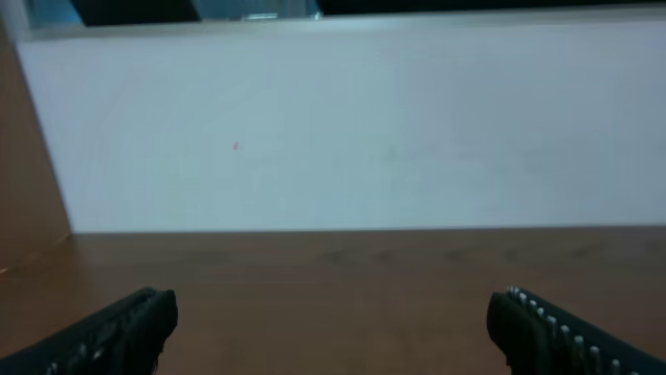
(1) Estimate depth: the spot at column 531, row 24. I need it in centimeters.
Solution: approximately 54.1 centimeters
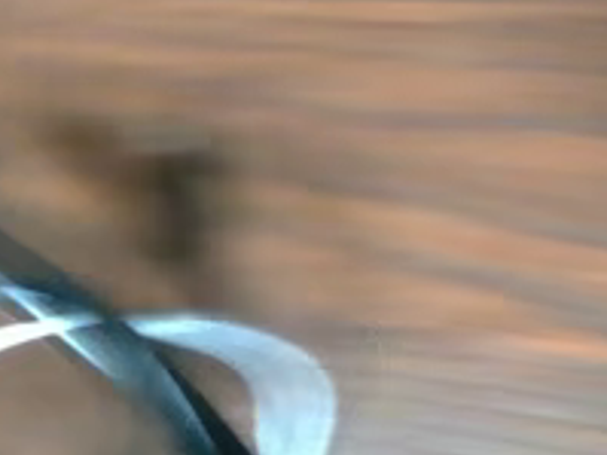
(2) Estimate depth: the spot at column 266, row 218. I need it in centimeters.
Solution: approximately 25.3 centimeters
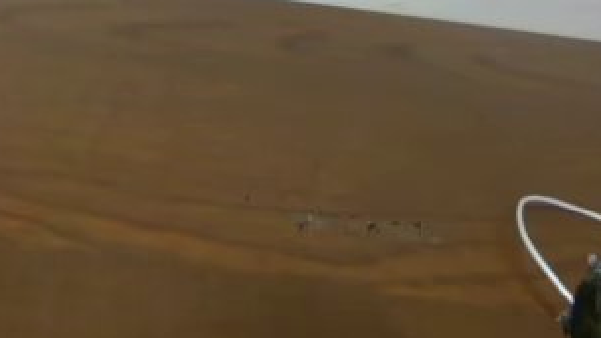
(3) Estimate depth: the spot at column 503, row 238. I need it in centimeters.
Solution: approximately 38.1 centimeters
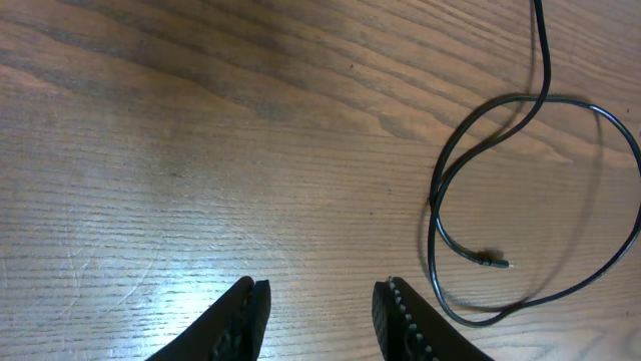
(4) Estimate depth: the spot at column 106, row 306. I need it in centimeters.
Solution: approximately 16.1 centimeters
